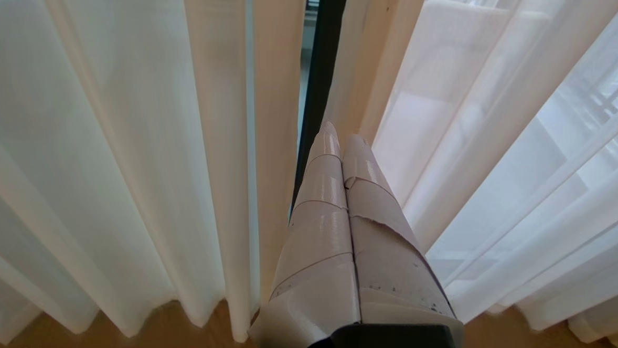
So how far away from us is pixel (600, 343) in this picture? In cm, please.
about 130.8 centimeters

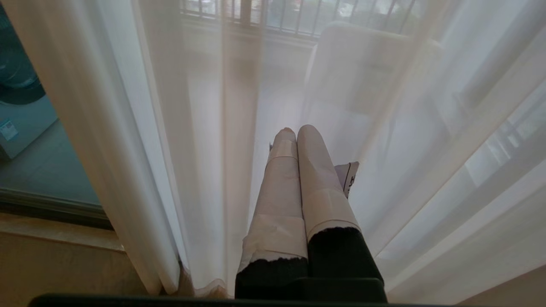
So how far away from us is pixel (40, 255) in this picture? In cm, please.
about 111.6 centimeters

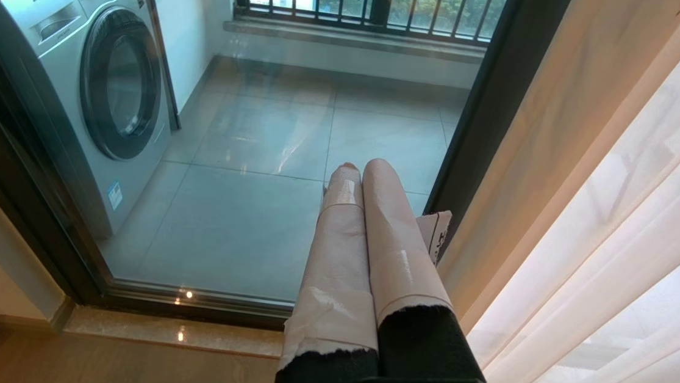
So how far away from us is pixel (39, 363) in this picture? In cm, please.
about 108.4 centimeters

